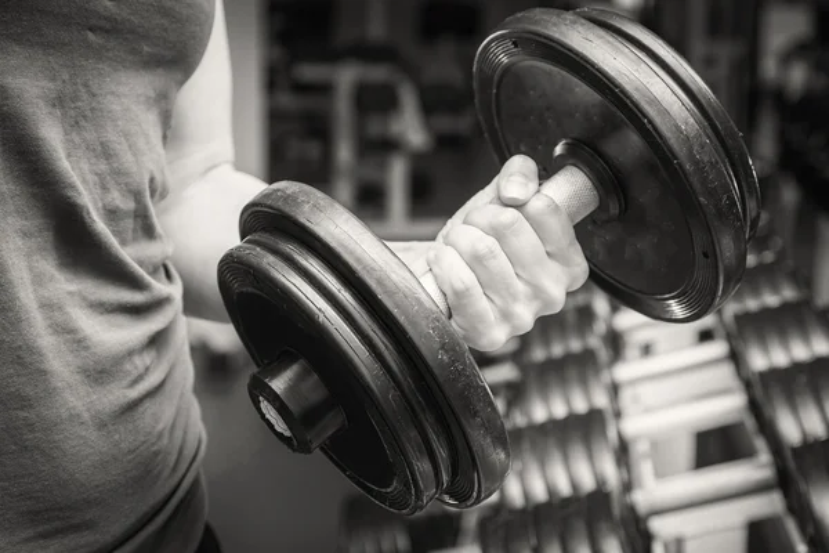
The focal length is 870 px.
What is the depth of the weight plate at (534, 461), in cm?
133.0
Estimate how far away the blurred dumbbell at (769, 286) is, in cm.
155.2
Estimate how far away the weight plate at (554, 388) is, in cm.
157.2
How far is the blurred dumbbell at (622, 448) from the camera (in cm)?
134.5
